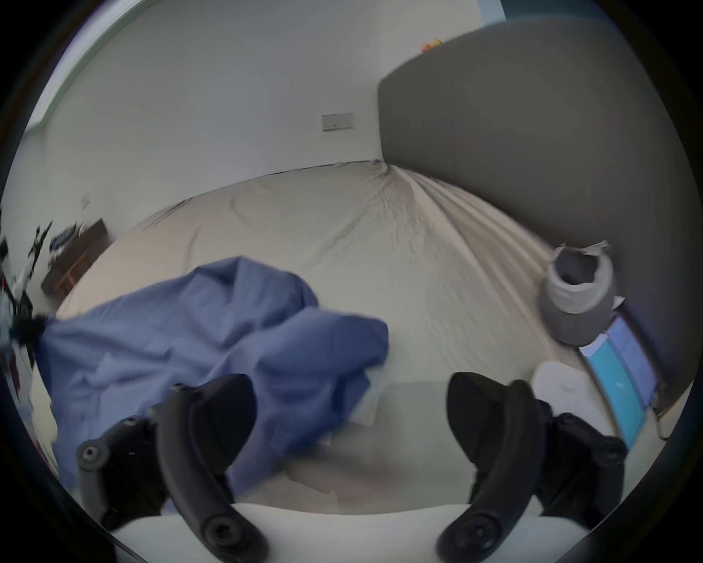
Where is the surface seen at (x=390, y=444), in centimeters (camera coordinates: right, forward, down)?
(2.6, 11.3, 11.1)

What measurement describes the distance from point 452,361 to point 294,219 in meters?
0.399

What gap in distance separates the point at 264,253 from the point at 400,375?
27.7cm

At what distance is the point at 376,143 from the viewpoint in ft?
3.426

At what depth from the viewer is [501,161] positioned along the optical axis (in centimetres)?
32.6

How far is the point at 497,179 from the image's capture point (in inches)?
14.05

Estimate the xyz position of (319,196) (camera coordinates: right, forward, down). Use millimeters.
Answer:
(-91, 545, -237)

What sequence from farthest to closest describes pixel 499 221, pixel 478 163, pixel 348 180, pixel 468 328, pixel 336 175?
pixel 336 175
pixel 348 180
pixel 478 163
pixel 499 221
pixel 468 328

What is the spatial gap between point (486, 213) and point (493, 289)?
0.259 m

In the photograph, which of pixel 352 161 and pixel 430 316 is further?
pixel 352 161

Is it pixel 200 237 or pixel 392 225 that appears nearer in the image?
pixel 392 225

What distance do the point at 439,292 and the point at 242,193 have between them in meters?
0.849

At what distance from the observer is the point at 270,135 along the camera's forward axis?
3.002 feet

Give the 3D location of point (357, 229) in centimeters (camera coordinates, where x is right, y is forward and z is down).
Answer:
(1.0, 35.8, -9.2)

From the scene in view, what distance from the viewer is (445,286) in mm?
227

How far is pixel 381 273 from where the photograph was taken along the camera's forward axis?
0.840 ft

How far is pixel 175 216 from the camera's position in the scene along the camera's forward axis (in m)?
0.714

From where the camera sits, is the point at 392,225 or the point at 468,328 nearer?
the point at 468,328

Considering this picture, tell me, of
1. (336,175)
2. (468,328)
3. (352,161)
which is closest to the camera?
(468,328)

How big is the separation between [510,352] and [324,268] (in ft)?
0.782

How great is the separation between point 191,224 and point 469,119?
87.9cm

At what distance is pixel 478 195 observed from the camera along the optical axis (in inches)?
17.57

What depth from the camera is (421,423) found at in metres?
0.121
